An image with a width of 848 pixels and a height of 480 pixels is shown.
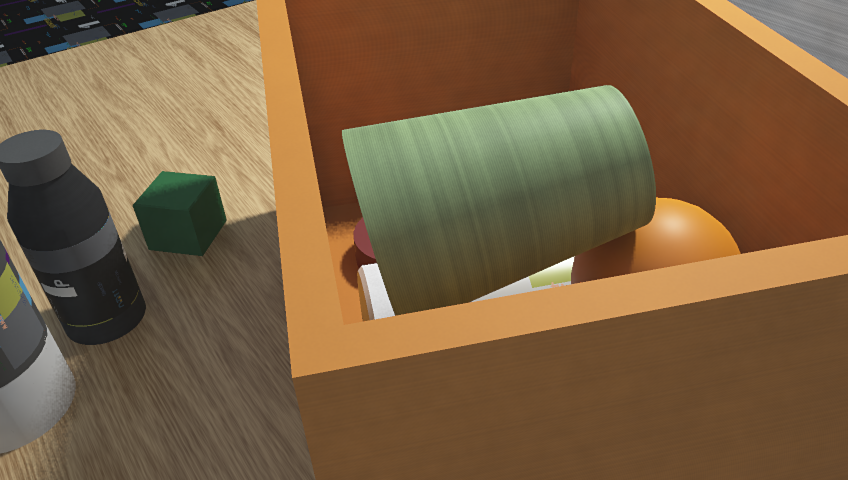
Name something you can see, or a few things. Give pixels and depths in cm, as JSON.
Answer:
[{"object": "bottle", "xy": [69, 239], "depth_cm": 34.2}, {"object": "block", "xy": [180, 213], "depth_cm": 42.1}]

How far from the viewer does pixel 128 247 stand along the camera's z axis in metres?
0.451

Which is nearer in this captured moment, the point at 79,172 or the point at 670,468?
the point at 670,468

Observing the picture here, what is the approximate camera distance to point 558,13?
1.385ft

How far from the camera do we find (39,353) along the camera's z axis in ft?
1.076

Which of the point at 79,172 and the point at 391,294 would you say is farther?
the point at 79,172

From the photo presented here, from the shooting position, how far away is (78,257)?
35.0 cm

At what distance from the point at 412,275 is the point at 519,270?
0.119 feet

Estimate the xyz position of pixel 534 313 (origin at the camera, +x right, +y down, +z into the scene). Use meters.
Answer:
(0.025, 0.017, 0.160)

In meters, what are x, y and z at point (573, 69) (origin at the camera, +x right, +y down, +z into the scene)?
(0.096, -0.109, 0.445)

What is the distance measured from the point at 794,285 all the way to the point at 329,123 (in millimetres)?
318

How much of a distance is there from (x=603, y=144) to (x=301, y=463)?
209 mm

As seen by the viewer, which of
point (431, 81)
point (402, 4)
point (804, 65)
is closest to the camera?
point (804, 65)

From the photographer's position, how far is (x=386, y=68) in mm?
420

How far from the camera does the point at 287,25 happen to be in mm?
294

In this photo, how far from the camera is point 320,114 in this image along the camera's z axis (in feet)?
1.409

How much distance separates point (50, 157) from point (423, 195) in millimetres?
216

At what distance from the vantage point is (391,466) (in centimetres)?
17.6
